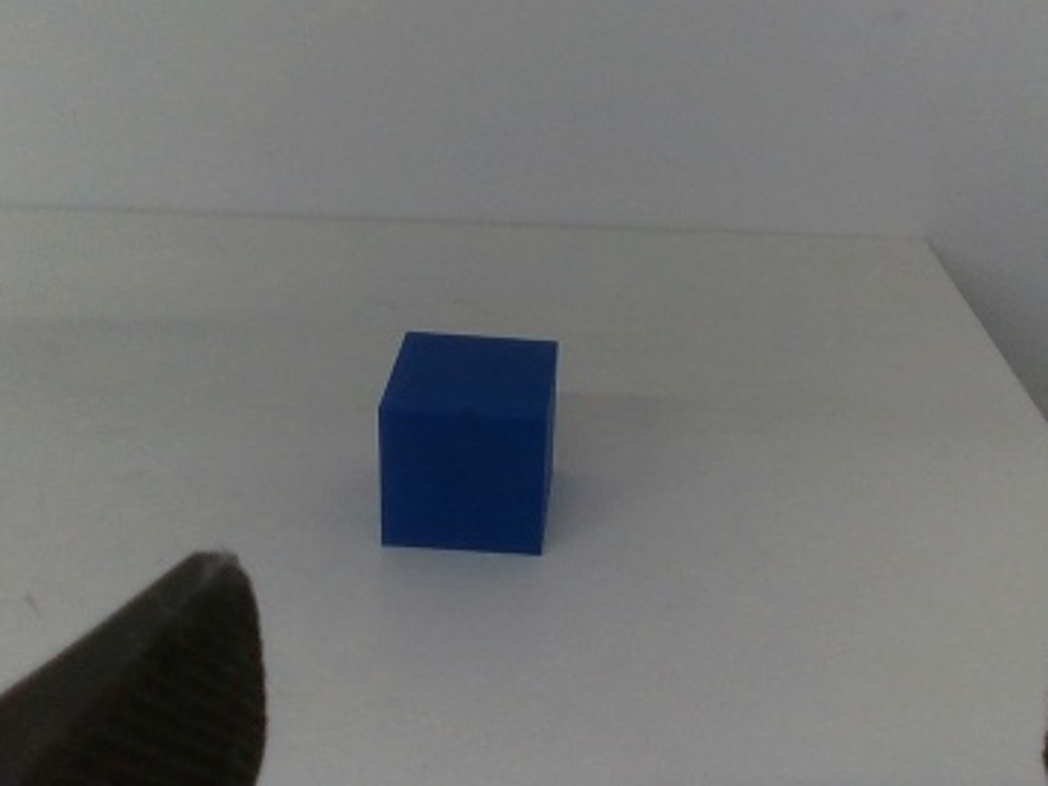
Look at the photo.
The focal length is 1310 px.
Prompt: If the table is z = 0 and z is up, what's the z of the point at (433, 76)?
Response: 7.2 centimetres

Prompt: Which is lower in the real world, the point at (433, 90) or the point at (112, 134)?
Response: the point at (112, 134)

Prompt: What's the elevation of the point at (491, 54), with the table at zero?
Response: 8.5 centimetres

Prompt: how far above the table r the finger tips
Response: 17.6 centimetres

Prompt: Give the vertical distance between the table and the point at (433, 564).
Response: 0.0 centimetres

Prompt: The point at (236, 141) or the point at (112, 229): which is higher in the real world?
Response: the point at (236, 141)

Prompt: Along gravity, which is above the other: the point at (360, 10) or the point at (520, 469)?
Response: the point at (360, 10)

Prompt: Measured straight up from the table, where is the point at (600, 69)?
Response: 8.1 centimetres

